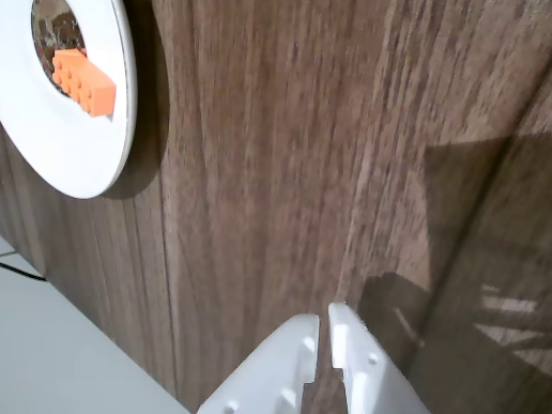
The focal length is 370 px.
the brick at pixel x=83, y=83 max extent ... 1.6 inches.
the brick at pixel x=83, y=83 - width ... 0.8 inches.
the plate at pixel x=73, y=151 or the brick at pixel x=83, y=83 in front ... The brick.
